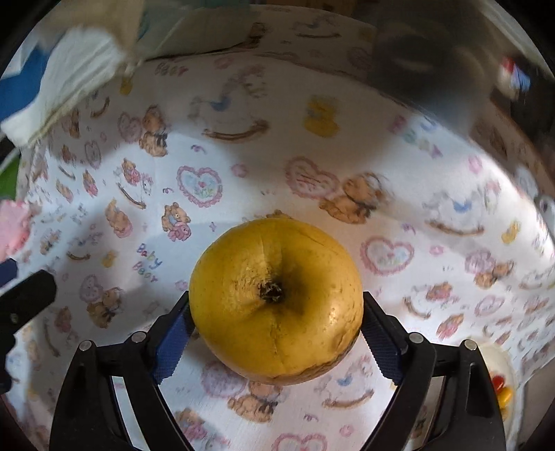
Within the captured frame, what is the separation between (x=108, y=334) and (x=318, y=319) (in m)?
0.14

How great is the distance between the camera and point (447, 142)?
59 mm

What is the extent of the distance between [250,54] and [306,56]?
0.02 metres

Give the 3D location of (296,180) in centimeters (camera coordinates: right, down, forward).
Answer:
(0.9, -2.6, 10.0)

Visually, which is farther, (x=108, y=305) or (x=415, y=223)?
(x=108, y=305)

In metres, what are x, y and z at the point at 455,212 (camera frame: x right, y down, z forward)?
(0.086, -0.010, 0.076)

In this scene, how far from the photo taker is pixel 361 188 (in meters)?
0.09

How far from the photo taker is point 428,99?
6.1cm

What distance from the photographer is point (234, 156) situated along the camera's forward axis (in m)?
0.10

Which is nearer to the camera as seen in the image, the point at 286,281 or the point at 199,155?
the point at 286,281

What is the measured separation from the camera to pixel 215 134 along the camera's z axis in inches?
3.72

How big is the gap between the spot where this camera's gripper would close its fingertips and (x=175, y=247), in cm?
8.6

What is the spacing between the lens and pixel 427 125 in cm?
5.9

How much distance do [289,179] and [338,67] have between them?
58 millimetres

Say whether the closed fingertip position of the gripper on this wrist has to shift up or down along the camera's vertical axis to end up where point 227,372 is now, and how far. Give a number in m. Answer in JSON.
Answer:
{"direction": "down", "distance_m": 0.050}

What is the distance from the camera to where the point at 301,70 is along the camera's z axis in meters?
0.06

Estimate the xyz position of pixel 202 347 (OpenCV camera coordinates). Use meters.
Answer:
(-0.048, 0.073, 0.118)

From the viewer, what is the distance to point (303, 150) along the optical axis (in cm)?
8.8

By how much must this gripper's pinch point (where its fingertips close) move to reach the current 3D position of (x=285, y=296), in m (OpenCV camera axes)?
(0.002, -0.013, -0.053)

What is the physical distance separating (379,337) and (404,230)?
0.06 metres

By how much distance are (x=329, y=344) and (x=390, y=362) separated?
0.03m

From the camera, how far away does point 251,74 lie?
69mm

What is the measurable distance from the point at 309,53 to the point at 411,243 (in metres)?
0.11

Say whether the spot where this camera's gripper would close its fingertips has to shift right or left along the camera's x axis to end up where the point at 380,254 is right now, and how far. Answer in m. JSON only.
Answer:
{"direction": "right", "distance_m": 0.059}

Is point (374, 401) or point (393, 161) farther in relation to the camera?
point (374, 401)
